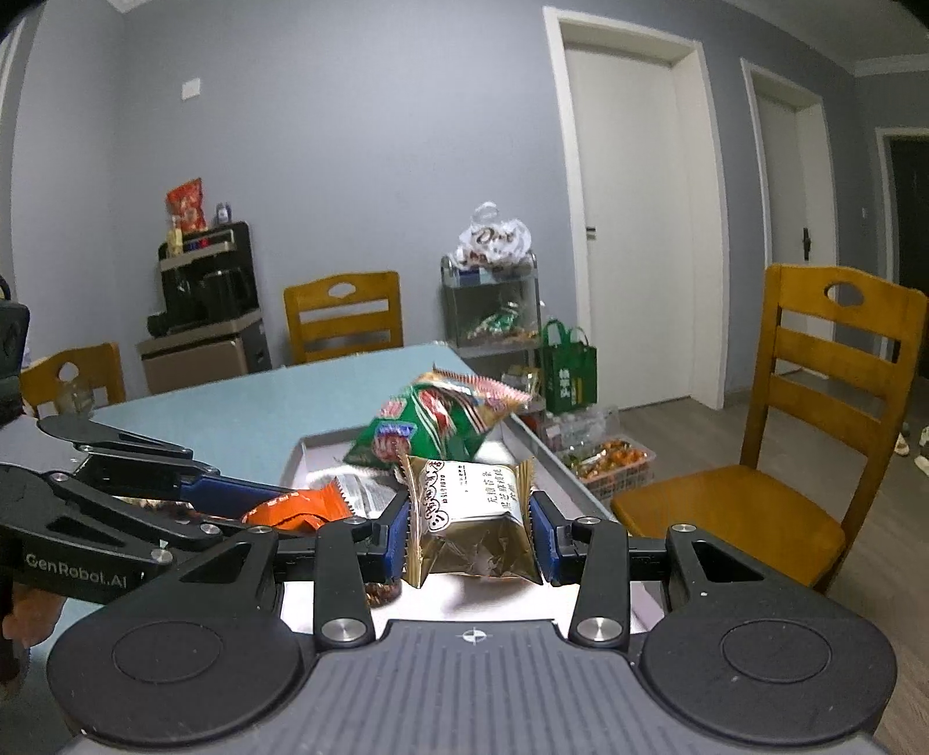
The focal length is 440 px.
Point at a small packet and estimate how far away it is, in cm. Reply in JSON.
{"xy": [469, 514], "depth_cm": 13.8}
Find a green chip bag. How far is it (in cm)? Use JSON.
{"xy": [443, 415], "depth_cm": 32.0}
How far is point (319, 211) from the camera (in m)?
1.493
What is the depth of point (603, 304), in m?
1.997
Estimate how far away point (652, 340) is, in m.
2.142
